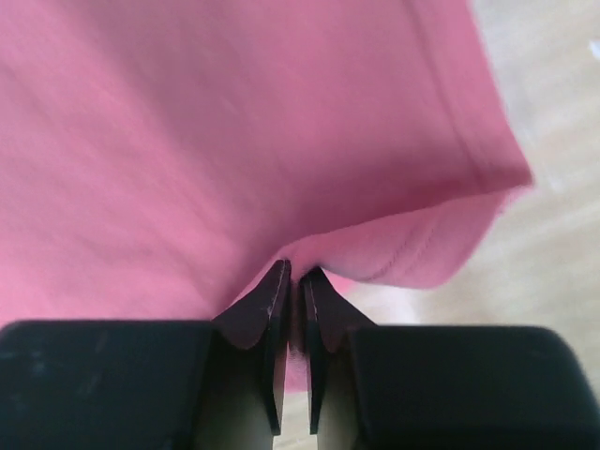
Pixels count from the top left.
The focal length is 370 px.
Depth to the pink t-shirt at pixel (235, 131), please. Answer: approximately 16 cm
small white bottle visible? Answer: no
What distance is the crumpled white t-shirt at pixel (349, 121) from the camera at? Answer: I can't tell, because I don't see any crumpled white t-shirt.
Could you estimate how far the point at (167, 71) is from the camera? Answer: approximately 14 cm
